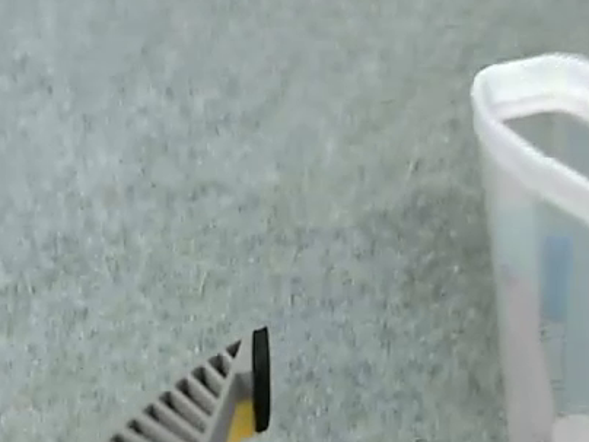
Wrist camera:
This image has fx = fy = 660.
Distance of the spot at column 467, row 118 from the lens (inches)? The depth is 14.7 inches.
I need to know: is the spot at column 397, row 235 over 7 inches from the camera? Yes.
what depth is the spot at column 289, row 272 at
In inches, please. Maybe 13.4 inches.
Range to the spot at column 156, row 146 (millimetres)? Roughly 360 millimetres from the viewpoint.
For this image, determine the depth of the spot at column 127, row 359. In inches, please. 12.8 inches, roughly.
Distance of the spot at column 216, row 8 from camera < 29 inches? Yes.
